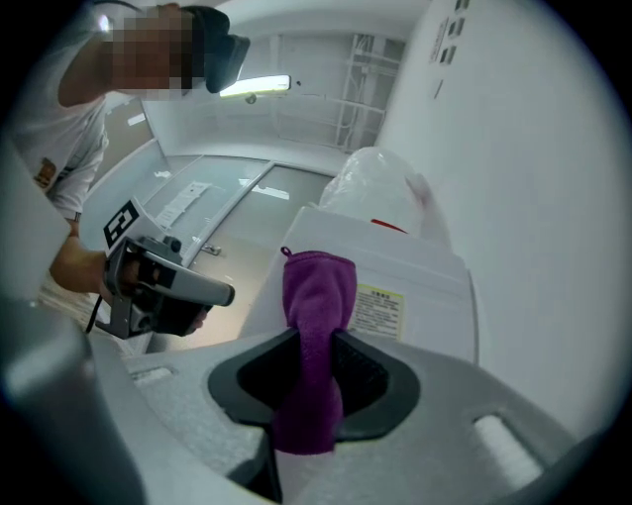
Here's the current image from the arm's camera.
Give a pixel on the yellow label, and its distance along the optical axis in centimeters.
[380, 310], 14.0 centimetres

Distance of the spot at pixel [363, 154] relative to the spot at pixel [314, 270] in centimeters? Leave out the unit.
44.3

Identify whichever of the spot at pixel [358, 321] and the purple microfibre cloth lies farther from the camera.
spot at pixel [358, 321]

